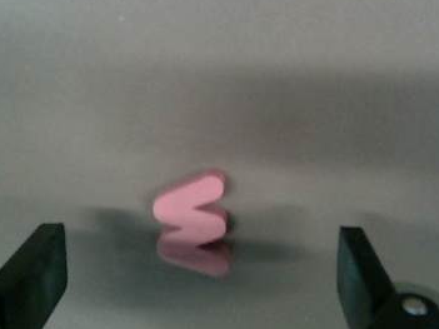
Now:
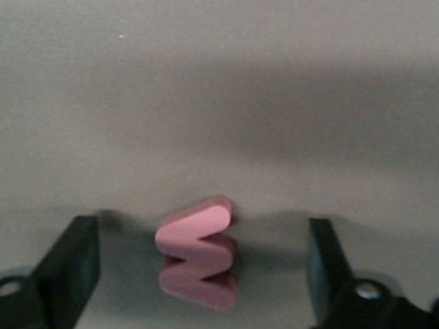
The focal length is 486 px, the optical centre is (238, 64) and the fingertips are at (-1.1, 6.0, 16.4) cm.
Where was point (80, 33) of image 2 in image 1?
[82, 15]
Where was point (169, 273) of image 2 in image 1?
[166, 240]
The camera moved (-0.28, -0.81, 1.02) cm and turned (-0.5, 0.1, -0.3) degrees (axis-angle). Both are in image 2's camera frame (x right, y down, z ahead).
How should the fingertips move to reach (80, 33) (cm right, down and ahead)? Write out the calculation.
Match in image 1: (82, 15)
Lens distortion: small
Without the rotation = (82, 15) rotated by (0.5, -0.1, 0.3) degrees = (81, 10)
Shift in y = 10 − 33 = -23 px
Pixels from centre = 10 − 64 = -54 px
Depth = (focal length × move down − pixels from centre × move ahead) / shift = (486 × (-0.81) − (-54) × 1.02) / (-23) = (-393.66 − (-55.08)) / (-23) = -338.58 / (-23) = 14.7 cm
Right of the camera = (x − centre x) × depth / focal length = (80 − 238) × 14.7 / 486 = -4.8 cm
Down from the camera = (y − centre y) × depth / focal length = (33 − 64) × 14.7 / 486 = -0.9 cm
Offset = (right, down, depth) − fingertips = (-4.8, -0.9, 14.7) − (-1.1, 6.0, 16.4) = (-3.7, -6.9, -1.7) cm
Would closing now pinch that exact spot? no
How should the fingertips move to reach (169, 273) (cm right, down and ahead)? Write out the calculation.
Match in image 1: (166, 240)
Lens distortion: small
Without the rotation = (166, 240) rotated by (0.5, -0.1, 0.3) degrees = (164, 235)
Shift in y = 235 − 273 = -38 px
Pixels from centre = 235 − 64 = 171 px
Depth = (focal length × move down − pixels from centre × move ahead) / shift = (486 × (-0.81) − 171 × 1.02) / (-38) = (-393.66 − 174.42) / (-38) = -568.08 / (-38) = 14.9 cm
Right of the camera = (x − centre x) × depth / focal length = (169 − 238) × 14.9 / 486 = -2.1 cm
Down from the camera = (y − centre y) × depth / focal length = (273 − 64) × 14.9 / 486 = 6.4 cm
Offset = (right, down, depth) − fingertips = (-2.1, 6.4, 14.9) − (-1.1, 6.0, 16.4) = (-1.0, 0.4, -1.5) cm
Would closing now pinch that exact spot? yes
